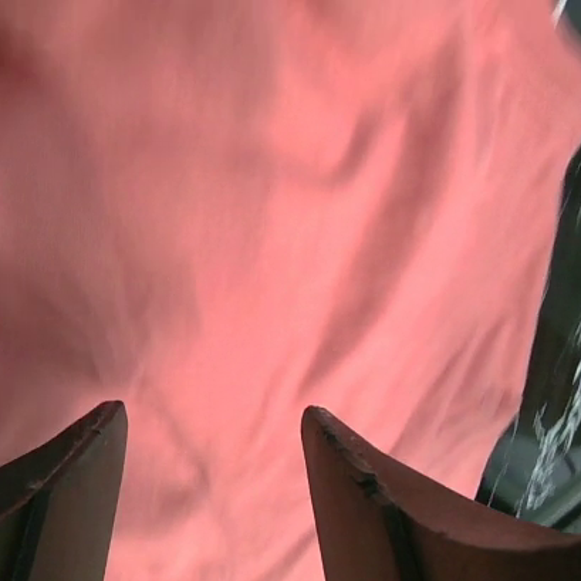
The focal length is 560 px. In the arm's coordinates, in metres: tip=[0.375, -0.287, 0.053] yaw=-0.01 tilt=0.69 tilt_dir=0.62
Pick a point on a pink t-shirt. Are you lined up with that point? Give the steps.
Pink t-shirt: at (223, 215)
Going straight down, the gripper lands at: (155, 364)
Error right in the image ≈ 0.025 m
Error up in the image ≈ 0.044 m
Image right, in the arm's axes = (cos(yaw), sin(yaw)) = (cos(-0.01), sin(-0.01)) = (1.000, -0.010)
Image up, in the arm's axes = (-sin(yaw), cos(yaw)) = (0.010, 1.000)
Move = error right × image right + error up × image up = 0.025 × (1.000, -0.010) + 0.044 × (0.010, 1.000) = (0.025, 0.044) m
Goal = tip + move = (0.375, -0.287) + (0.025, 0.044) = (0.400, -0.243) m
Distance to move = √(0.025² + 0.044²) = 0.051 m
Lined up (within 0.02 m)? 0.051 ≥ 0.02, so no
